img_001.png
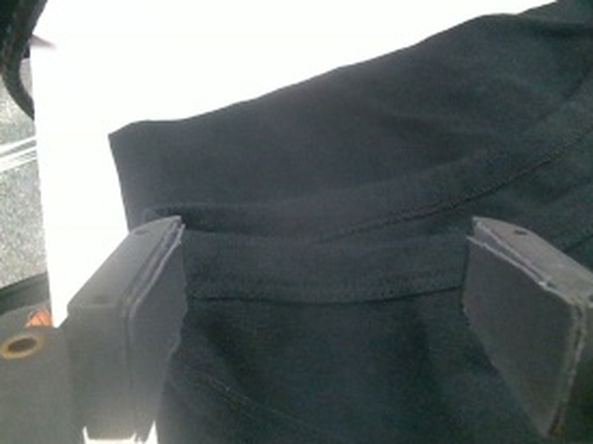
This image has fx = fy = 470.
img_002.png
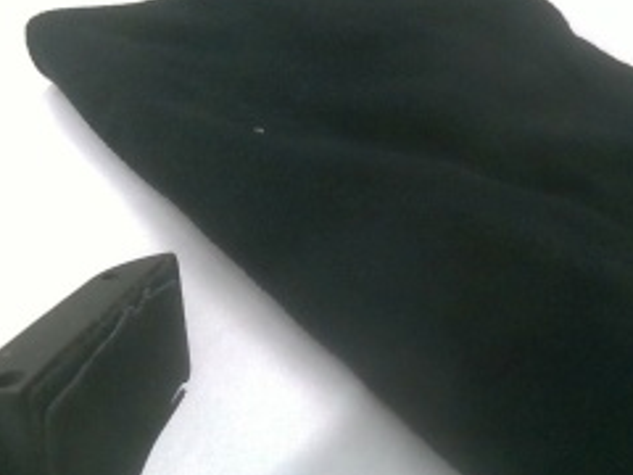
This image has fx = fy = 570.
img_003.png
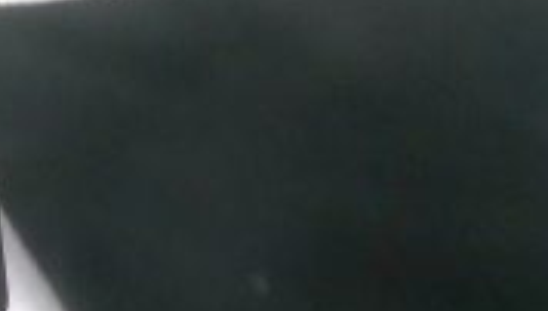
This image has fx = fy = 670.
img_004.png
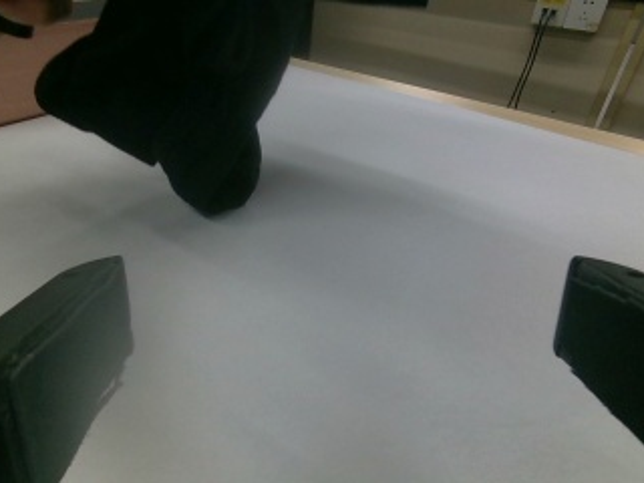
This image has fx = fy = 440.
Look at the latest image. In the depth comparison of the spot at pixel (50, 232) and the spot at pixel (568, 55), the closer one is the spot at pixel (50, 232).
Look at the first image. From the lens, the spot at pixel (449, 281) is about 142 mm away.
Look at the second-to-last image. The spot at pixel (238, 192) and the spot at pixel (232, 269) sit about 22 mm from each other.
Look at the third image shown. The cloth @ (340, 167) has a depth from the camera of 174 mm.
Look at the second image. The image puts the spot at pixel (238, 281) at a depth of 177 mm.
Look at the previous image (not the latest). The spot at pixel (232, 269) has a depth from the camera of 151 mm.
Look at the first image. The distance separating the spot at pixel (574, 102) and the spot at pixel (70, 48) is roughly 247 mm.
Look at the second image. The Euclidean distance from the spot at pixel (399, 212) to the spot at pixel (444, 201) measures 14 mm.
